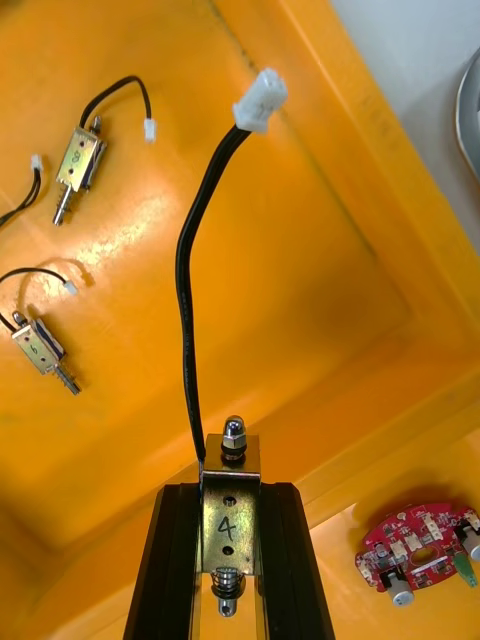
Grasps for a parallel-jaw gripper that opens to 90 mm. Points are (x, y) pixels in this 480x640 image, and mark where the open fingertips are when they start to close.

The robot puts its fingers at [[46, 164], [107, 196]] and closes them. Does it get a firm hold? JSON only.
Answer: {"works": true}

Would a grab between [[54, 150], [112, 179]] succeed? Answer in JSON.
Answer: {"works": true}

